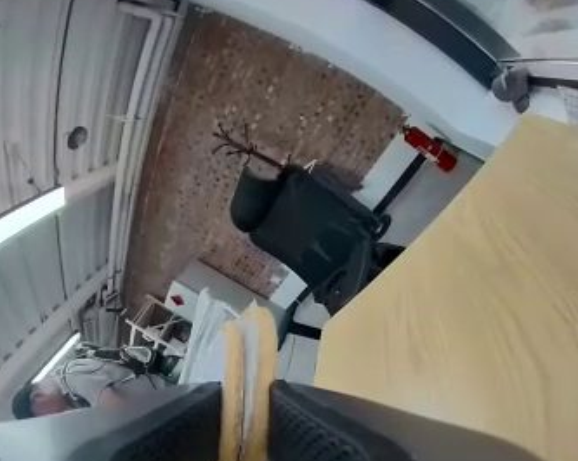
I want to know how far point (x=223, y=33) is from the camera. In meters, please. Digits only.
2.033
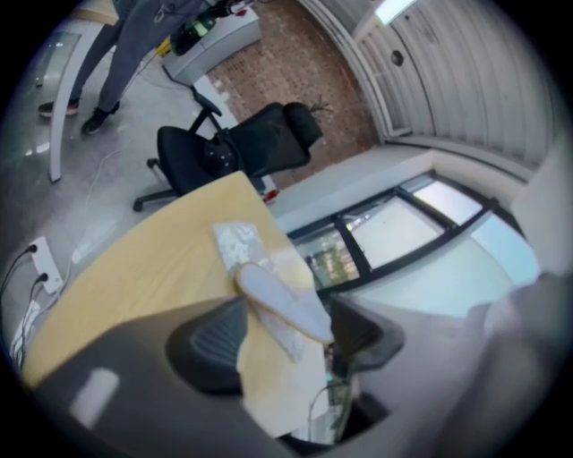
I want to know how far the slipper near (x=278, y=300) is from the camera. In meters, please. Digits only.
0.251
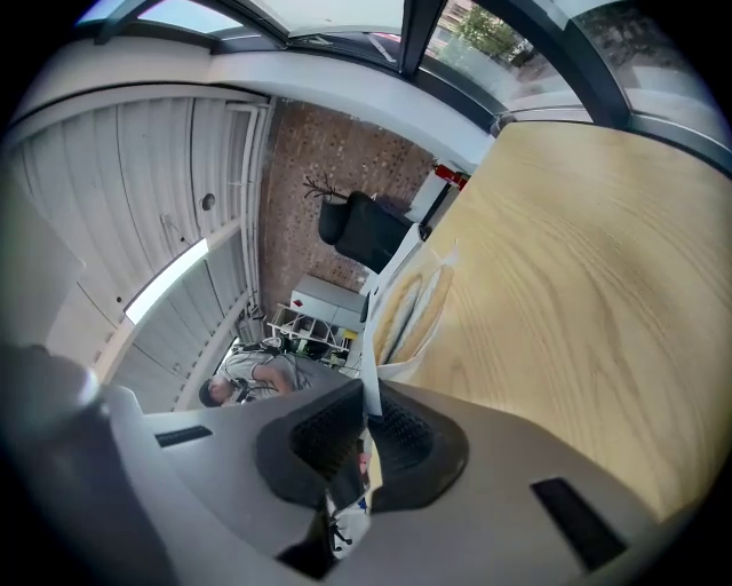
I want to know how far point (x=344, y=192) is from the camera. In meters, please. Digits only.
2.168
